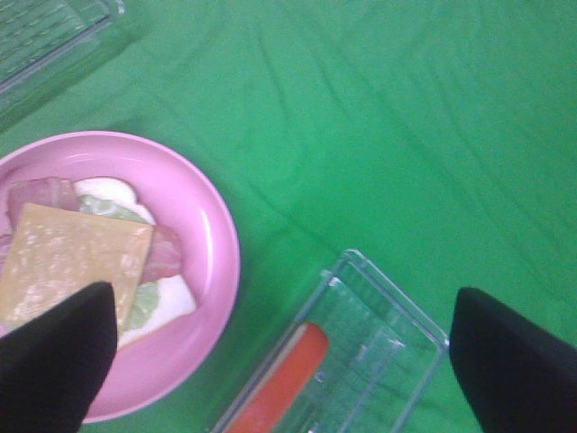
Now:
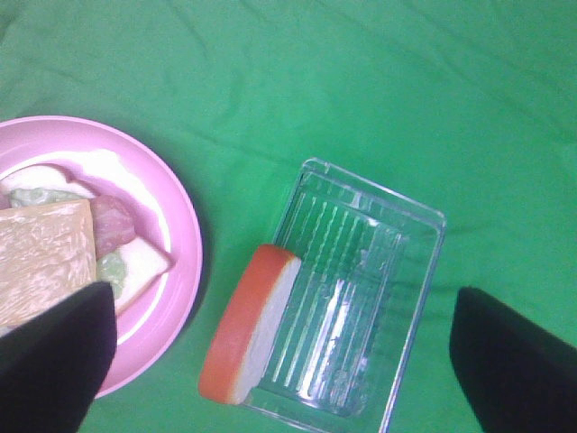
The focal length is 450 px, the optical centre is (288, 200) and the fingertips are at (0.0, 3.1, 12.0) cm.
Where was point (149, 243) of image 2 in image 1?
[185, 282]
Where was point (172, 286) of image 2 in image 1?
[192, 328]
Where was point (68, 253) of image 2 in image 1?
[114, 270]
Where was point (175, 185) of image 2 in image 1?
[229, 235]
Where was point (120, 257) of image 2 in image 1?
[157, 288]
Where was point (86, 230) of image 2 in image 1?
[139, 254]
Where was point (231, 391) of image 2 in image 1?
out of view
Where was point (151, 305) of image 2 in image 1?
[165, 341]
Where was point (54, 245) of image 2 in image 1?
[105, 259]
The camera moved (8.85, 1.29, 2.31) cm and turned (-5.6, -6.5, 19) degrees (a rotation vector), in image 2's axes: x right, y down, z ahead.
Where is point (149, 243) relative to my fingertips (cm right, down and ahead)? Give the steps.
Match in image 1: (185, 282)
Lens distortion: small
Corrected for the turn = (185, 282) rotated by (5.6, 6.5, -19) degrees = (262, 257)
Shift in x = 262 - 149 = 113 px
Pixels from centre = 262 - 288 = -26 px
Depth = (focal length * move right - pixels from centre * move ahead) / shift = (450 * 8.85 - (-26) * 2.31) / 113 = (3982.5 - (-60.06)) / 113 = 4042.56 / 113 = 35.8 cm
Right of the camera = (x - centre x) * depth / focal length = (149 - 288) * 35.8 / 450 = -11.1 cm
Down from the camera = (y - centre y) * depth / focal length = (243 - 200) * 35.8 / 450 = 3.4 cm
From the fingertips = (right, down, depth) - fingertips = (-11.1, 3.4, 35.8) - (0.0, 3.1, 12.0) = (-11.1, 0.3, 23.8) cm
Between the fingers? no
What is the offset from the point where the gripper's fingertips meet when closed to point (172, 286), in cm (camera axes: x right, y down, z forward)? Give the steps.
Match in image 1: (192, 328)
Lens distortion: small
Corrected for the turn = (192, 328) rotated by (5.6, 6.5, -19) degrees = (283, 296)
Shift in x = 283 - 172 = 111 px
Pixels from centre = 283 - 288 = -5 px
Depth = (focal length * move right - pixels from centre * move ahead) / shift = (450 * 8.85 - (-5) * 2.31) / 111 = (3982.5 - (-11.55)) / 111 = 3994.05 / 111 = 36.0 cm
Right of the camera = (x - centre x) * depth / focal length = (172 - 288) * 36.0 / 450 = -9.3 cm
Down from the camera = (y - centre y) * depth / focal length = (286 - 200) * 36.0 / 450 = 6.9 cm
From the fingertips = (right, down, depth) - fingertips = (-9.3, 6.9, 36.0) - (0.0, 3.1, 12.0) = (-9.3, 3.8, 24.0) cm
Between the fingers? no
